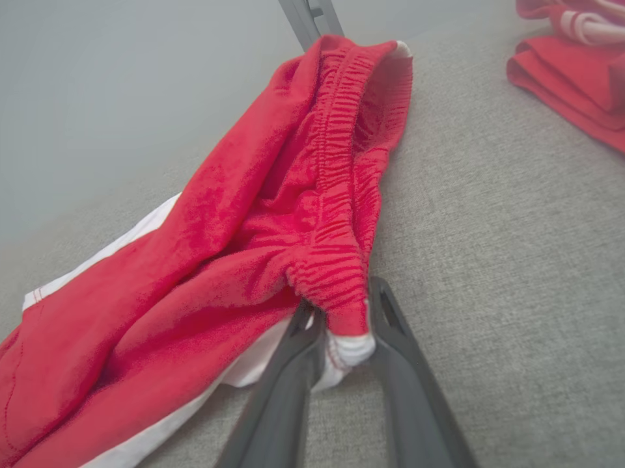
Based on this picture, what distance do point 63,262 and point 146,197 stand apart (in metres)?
0.093

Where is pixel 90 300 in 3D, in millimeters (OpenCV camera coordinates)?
(-119, 36, 182)

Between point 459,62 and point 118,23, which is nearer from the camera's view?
point 459,62

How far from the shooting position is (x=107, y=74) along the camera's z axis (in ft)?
1.916

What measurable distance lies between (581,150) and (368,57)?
0.105 m

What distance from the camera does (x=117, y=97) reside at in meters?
0.610

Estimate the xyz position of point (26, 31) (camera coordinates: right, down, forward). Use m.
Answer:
(-0.438, -0.310, 0.536)

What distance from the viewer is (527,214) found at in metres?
0.117

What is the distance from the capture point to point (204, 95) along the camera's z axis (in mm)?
610

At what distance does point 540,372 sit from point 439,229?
0.209 feet

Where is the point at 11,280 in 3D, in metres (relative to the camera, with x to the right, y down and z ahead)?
(-0.306, 0.048, 0.345)

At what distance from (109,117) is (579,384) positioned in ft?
2.485

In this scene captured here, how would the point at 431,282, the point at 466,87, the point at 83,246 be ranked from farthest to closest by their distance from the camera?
the point at 83,246, the point at 466,87, the point at 431,282

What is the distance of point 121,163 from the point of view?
27.81 inches

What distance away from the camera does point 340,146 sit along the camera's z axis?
14.9 centimetres

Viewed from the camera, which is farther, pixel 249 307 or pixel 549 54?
pixel 549 54

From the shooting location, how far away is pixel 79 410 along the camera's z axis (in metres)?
0.150

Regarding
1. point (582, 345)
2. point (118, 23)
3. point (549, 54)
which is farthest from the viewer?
point (118, 23)

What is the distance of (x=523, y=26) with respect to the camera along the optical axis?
199 millimetres

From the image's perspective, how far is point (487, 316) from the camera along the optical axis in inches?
4.06

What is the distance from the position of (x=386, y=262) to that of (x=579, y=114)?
0.354 ft

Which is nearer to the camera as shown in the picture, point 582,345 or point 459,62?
point 582,345

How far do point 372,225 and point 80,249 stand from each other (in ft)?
0.948
